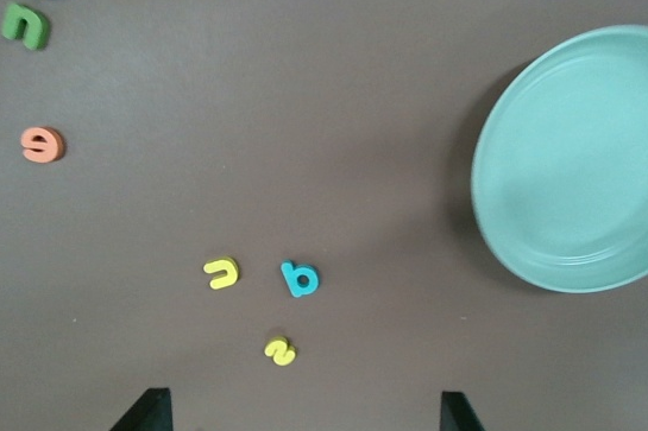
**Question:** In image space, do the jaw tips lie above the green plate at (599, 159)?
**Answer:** No.

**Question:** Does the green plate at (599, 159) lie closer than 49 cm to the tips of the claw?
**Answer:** Yes.

